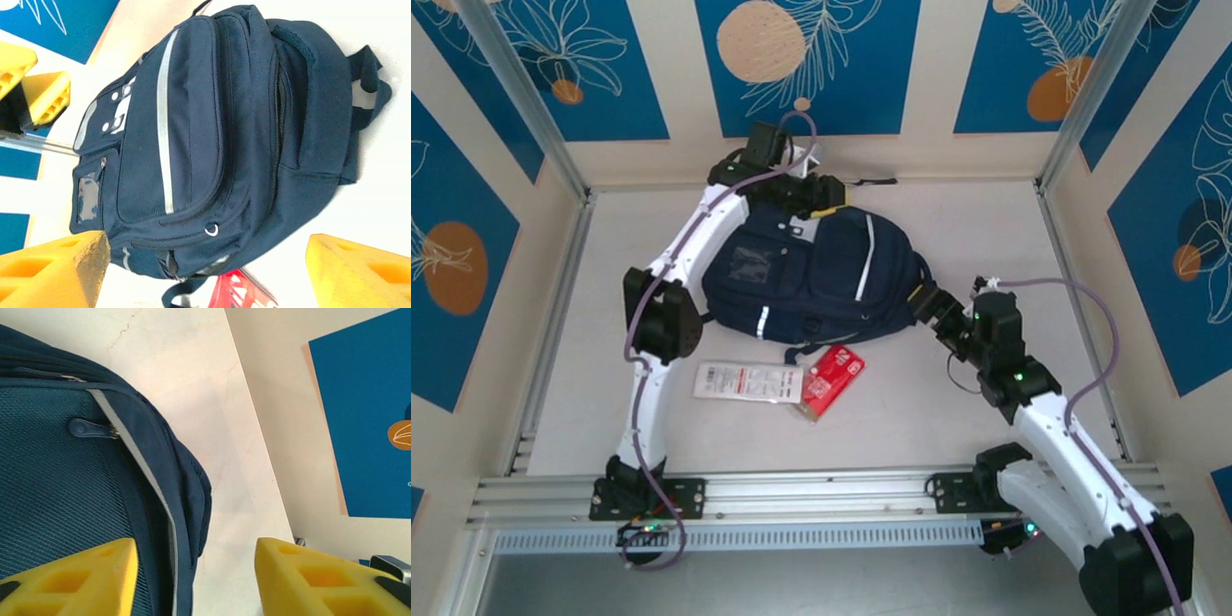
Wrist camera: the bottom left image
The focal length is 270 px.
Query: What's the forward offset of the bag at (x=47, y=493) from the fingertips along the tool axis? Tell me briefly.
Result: Approx. 3.2 inches.
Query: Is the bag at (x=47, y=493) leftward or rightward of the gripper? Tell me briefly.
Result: I'd say left.
